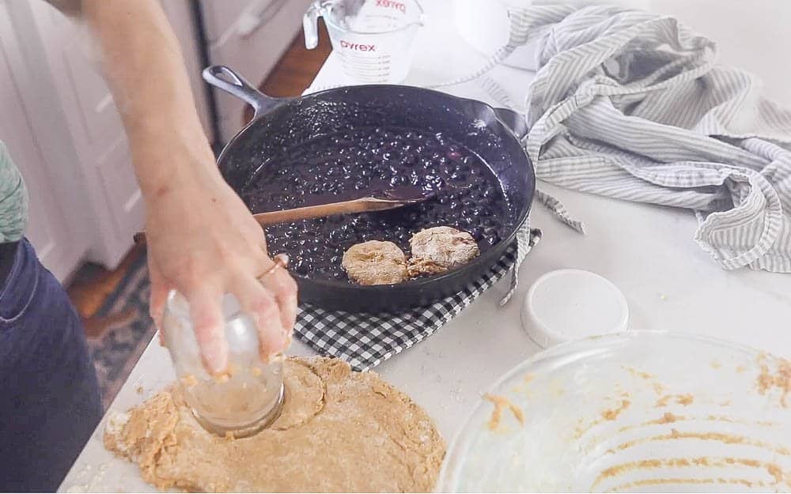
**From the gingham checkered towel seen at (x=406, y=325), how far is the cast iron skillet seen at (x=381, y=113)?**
Just about 0.255 meters.

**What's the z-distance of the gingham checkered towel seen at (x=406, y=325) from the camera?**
The depth is 0.918 meters.

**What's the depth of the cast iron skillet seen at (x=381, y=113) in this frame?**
Somewhere near 1.079 meters.

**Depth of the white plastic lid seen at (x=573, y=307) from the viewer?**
It's about 0.933 meters away.

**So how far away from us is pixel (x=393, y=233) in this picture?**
0.977 meters or so.

